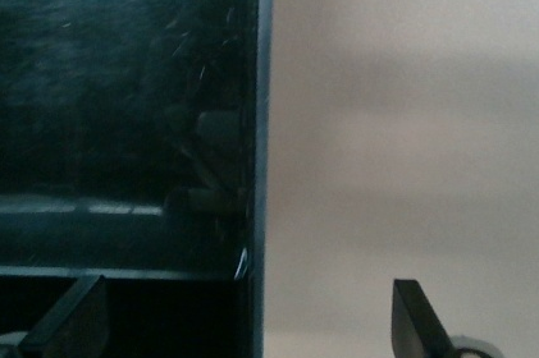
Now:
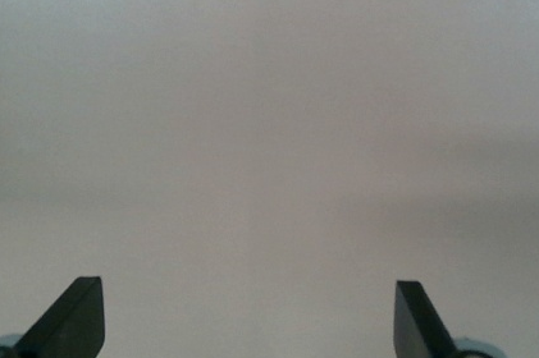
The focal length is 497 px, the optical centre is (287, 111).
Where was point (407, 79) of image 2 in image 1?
[368, 99]
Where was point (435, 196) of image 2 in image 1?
hidden
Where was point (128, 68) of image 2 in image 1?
out of view
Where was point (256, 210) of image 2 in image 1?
hidden
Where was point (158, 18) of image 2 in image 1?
out of view
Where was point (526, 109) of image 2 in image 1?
out of view
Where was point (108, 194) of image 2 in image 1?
out of view
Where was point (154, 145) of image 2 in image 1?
out of view
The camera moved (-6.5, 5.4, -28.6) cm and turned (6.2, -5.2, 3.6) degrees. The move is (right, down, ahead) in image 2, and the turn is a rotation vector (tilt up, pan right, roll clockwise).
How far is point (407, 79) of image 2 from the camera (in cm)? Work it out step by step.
In image 1: (368, 99)
Lens distortion: small
With the camera's turn undone = (368, 99) rotated by (-6.2, 5.2, -3.6) degrees = (416, 147)
Parallax in y = 147 - 79 = 68 px
Pixels from centre = 147 - 111 = 36 px
Depth = (focal length * move down - pixels from centre * move ahead) / parallax = (497 * 5.4 - 36 * (-28.6)) / 68 = (2683.8 - (-1029.6)) / 68 = 3713.4 / 68 = 54.6 cm
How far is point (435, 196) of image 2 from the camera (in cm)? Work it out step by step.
In image 1: hidden, so can't triangulate
Depth by eye: about 56.8 cm
